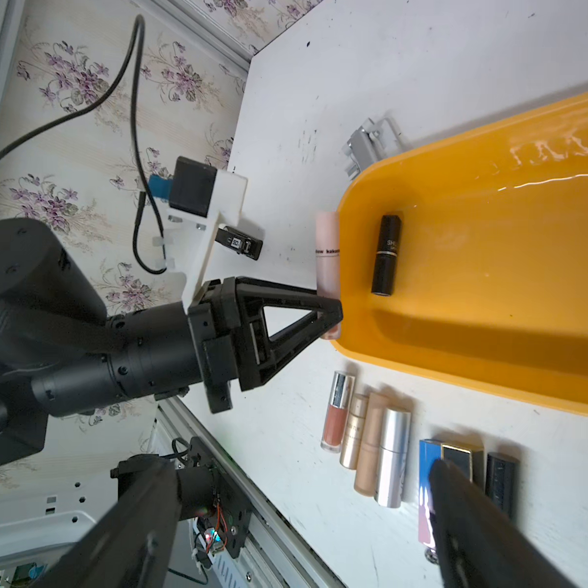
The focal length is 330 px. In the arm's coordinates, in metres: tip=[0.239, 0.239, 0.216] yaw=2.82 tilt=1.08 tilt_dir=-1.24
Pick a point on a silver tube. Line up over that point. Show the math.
Silver tube: at (392, 457)
Spot straight below the gripper: (529, 440)
Offset right in the image ≈ -0.099 m
Offset up in the image ≈ -0.018 m
Image right, in the arm's axes = (cos(yaw), sin(yaw)) = (cos(2.82), sin(2.82)) = (-0.949, 0.316)
Image up, in the arm's axes = (-sin(yaw), cos(yaw)) = (-0.316, -0.949)
Move = offset right × image right + offset up × image up = -0.099 × (-0.949, 0.316) + (-0.018) × (-0.316, -0.949) = (0.100, -0.014) m
Goal = tip + move = (0.239, 0.239) + (0.100, -0.014) = (0.339, 0.225) m
Length of the move = √(0.100² + (-0.014)²) = 0.101 m
Lined up to begin with (within 0.02 m)? 0.101 ≥ 0.02, so no
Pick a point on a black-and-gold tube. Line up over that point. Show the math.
Black-and-gold tube: at (460, 453)
Spot straight below the gripper: (529, 440)
Offset right in the image ≈ -0.038 m
Offset up in the image ≈ -0.009 m
Image right, in the arm's axes = (cos(yaw), sin(yaw)) = (cos(2.82), sin(2.82)) = (-0.949, 0.316)
Image up, in the arm's axes = (-sin(yaw), cos(yaw)) = (-0.316, -0.949)
Move = offset right × image right + offset up × image up = -0.038 × (-0.949, 0.316) + (-0.009) × (-0.316, -0.949) = (0.039, -0.003) m
Goal = tip + move = (0.239, 0.239) + (0.039, -0.003) = (0.278, 0.236) m
Length of the move = √(0.039² + (-0.003)²) = 0.039 m
Lined up to begin with (within 0.02 m)? 0.039 ≥ 0.02, so no
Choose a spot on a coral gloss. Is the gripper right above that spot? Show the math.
Coral gloss: at (336, 411)
Spot straight below the gripper: (529, 440)
Offset right in the image ≈ -0.161 m
Offset up in the image ≈ 0.015 m
Image right, in the arm's axes = (cos(yaw), sin(yaw)) = (cos(2.82), sin(2.82)) = (-0.949, 0.316)
Image up, in the arm's axes = (-sin(yaw), cos(yaw)) = (-0.316, -0.949)
Move = offset right × image right + offset up × image up = -0.161 × (-0.949, 0.316) + 0.015 × (-0.316, -0.949) = (0.148, -0.065) m
Goal = tip + move = (0.239, 0.239) + (0.148, -0.065) = (0.387, 0.174) m
Length of the move = √(0.148² + (-0.065)²) = 0.162 m
Lined up (within 0.02 m)? 0.162 ≥ 0.02, so no
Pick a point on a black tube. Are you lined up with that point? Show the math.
Black tube: at (502, 478)
Spot straight below the gripper: (529, 440)
Offset right in the image ≈ -0.015 m
Offset up in the image ≈ -0.022 m
Image right, in the arm's axes = (cos(yaw), sin(yaw)) = (cos(2.82), sin(2.82)) = (-0.949, 0.316)
Image up, in the arm's axes = (-sin(yaw), cos(yaw)) = (-0.316, -0.949)
Move = offset right × image right + offset up × image up = -0.015 × (-0.949, 0.316) + (-0.022) × (-0.316, -0.949) = (0.021, 0.016) m
Goal = tip + move = (0.239, 0.239) + (0.021, 0.016) = (0.260, 0.255) m
Length of the move = √(0.021² + 0.016²) = 0.026 m
Lined up (within 0.02 m)? 0.026 ≥ 0.02, so no
